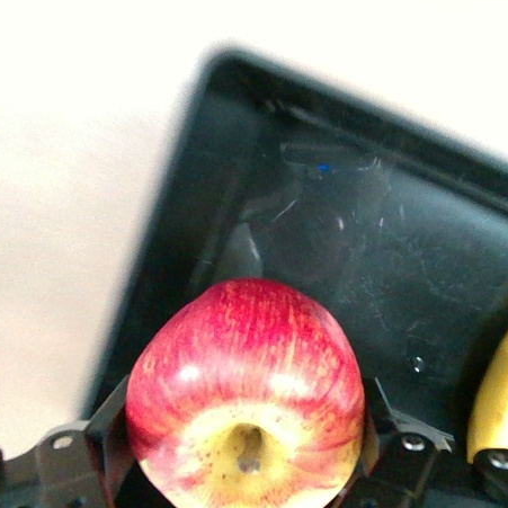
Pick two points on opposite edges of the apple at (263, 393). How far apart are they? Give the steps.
Physical size ≈ 6.7 cm
Edge pixels: (127, 393), (363, 393)
Size in pixels = 363 - 127 = 236 px
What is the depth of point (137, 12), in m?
0.251
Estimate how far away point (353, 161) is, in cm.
25.0
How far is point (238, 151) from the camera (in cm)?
25.1
